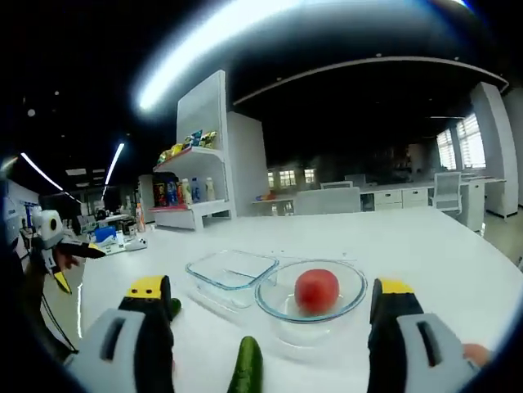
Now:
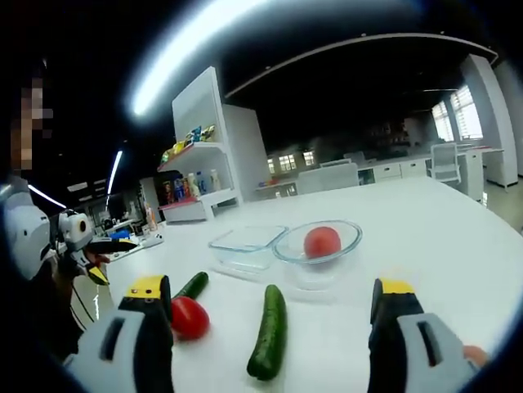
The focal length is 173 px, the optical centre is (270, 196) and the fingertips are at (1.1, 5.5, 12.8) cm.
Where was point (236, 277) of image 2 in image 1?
[212, 310]
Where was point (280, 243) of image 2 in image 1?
[266, 282]
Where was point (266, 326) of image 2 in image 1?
[237, 390]
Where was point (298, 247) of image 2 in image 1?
[288, 287]
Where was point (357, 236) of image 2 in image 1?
[361, 290]
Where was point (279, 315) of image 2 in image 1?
[252, 380]
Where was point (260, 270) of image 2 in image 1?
[239, 308]
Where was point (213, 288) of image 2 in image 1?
[185, 319]
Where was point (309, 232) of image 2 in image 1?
[302, 274]
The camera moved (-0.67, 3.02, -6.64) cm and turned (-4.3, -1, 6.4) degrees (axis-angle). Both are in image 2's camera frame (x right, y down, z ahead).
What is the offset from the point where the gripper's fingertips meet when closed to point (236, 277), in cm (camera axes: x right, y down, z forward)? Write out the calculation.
Same point in image 1: (212, 310)
Lens distortion: too large to triangulate
Depth by eye ≈ 34.5 cm
Right of the camera ≈ -7.5 cm
Down from the camera ≈ 17.7 cm
From the fingertips = (right, down, depth) - fingertips = (-7.5, 17.7, 34.5) - (1.1, 5.5, 12.8) = (-8.6, 12.2, 21.7) cm
Between the fingers? no
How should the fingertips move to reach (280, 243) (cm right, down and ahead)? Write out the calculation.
Same point in image 1: (266, 282)
Lens distortion: too large to triangulate
Depth by eye ≈ 34.1 cm
Right of the camera ≈ 2.0 cm
Down from the camera ≈ 9.5 cm
From the fingertips = (right, down, depth) - fingertips = (2.0, 9.5, 34.1) - (1.1, 5.5, 12.8) = (0.9, 4.0, 21.3) cm
Between the fingers? no
